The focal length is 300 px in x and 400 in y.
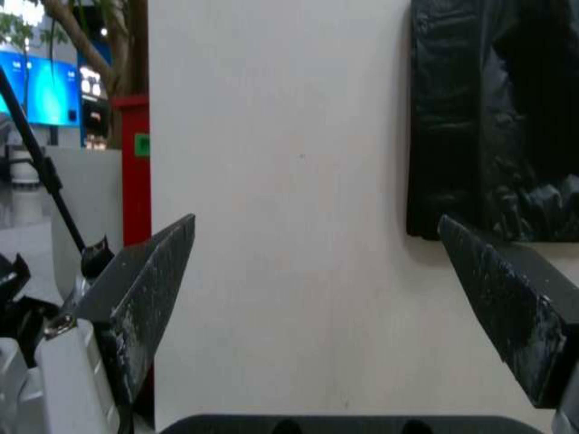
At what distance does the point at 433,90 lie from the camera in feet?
1.327

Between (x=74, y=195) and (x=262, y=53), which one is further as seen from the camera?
(x=74, y=195)

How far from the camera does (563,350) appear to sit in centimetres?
7.4

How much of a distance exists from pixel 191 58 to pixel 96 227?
18.44 inches

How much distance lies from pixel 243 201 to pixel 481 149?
35.7 centimetres

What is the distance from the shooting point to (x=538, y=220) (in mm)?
409

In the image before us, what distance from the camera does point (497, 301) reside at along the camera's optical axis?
0.303ft

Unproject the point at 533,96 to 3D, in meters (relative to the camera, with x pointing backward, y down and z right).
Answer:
(-0.393, -0.125, 0.328)

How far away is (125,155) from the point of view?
65.9 cm

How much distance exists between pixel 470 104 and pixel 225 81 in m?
0.366

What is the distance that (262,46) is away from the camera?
47.0 cm

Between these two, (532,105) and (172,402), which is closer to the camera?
(532,105)

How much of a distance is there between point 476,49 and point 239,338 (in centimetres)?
48.9

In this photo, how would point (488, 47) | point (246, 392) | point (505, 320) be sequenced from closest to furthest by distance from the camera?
point (505, 320) < point (488, 47) < point (246, 392)

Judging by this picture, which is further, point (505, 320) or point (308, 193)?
point (308, 193)

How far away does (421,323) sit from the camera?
46.8 centimetres

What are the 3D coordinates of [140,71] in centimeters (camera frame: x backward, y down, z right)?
(-82.3, -31.3, -42.0)

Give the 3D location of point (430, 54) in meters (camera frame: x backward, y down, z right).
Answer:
(-0.402, -0.170, 0.194)

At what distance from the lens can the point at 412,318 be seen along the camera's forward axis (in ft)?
1.542

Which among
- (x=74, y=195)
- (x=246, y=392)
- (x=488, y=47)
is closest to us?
(x=488, y=47)

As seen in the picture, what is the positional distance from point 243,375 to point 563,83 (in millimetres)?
581

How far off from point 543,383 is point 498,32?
43.5 cm

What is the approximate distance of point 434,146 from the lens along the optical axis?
1.344ft
